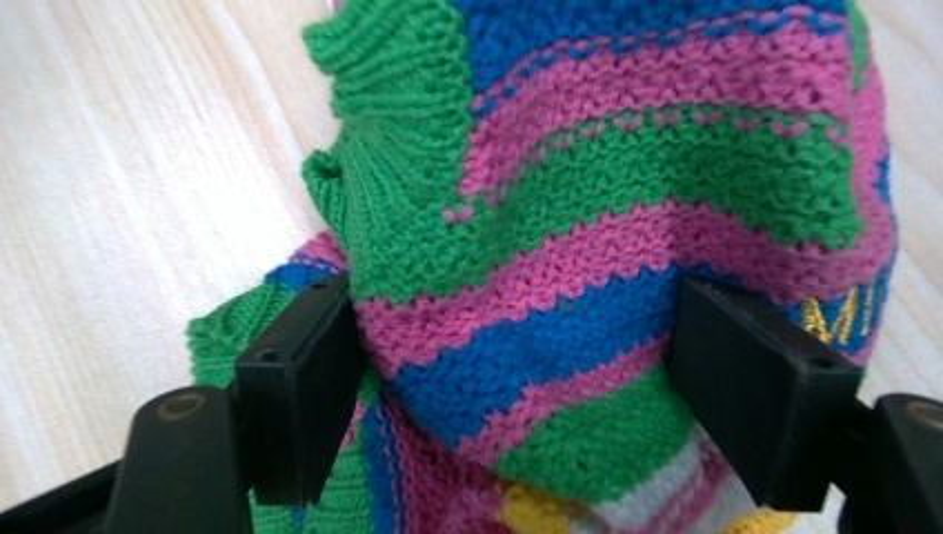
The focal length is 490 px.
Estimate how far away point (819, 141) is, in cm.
6.6
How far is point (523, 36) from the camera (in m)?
0.07
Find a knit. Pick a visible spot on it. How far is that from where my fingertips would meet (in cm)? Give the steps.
Where the fingertips would meet: at (509, 295), depth ≈ 11.2 cm
Knit: at (594, 150), depth ≈ 7.6 cm
Forward = object depth - fingertip depth = 7.6 - 11.2 = -3.6 cm
Right of the fingertips ≈ 1.1 cm
Down from the fingertips ≈ -2.5 cm
Total distance = √(forward² + right² + down²) = √((-3.6)² + 1.1² + (-2.5)²) = 4.5 cm
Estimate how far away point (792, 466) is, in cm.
6.7
